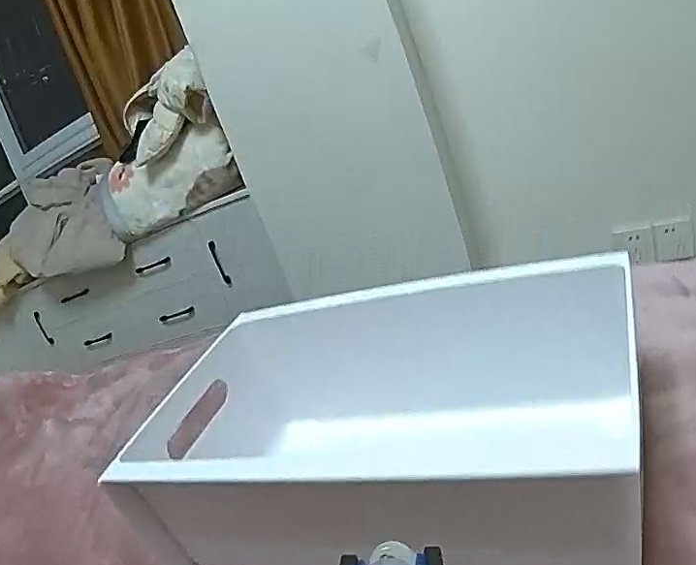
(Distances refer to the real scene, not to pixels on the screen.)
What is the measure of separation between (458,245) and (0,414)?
0.849 metres

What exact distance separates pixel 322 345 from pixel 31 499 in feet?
1.183

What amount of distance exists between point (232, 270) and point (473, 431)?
4.370 ft

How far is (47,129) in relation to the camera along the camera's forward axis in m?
2.291

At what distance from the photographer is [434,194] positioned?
1.102 meters

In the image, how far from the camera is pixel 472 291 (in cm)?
36.6

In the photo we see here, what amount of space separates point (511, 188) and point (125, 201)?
1.043 m

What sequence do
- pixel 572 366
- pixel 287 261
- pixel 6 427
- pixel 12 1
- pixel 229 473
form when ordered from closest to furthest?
pixel 229 473 → pixel 572 366 → pixel 6 427 → pixel 287 261 → pixel 12 1

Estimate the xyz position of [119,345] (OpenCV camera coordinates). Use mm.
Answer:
(-755, 181, 1867)

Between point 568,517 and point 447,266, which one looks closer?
point 568,517

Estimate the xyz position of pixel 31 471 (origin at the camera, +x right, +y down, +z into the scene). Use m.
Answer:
(-0.355, 0.189, 0.569)

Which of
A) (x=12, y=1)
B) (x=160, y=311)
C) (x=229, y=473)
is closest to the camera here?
(x=229, y=473)

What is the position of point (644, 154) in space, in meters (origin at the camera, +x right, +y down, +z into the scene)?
(0.584, -0.286, 1.088)

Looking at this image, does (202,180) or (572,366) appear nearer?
(572,366)

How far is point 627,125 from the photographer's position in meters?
1.075

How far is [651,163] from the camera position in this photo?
1091 mm

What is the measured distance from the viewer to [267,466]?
0.863ft

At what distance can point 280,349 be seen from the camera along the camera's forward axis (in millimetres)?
445

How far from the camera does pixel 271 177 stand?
116.4cm

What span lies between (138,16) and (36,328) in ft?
3.753

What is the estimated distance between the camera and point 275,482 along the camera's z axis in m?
0.254

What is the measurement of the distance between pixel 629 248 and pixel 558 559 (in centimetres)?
108.9

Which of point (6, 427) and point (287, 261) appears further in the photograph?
point (287, 261)
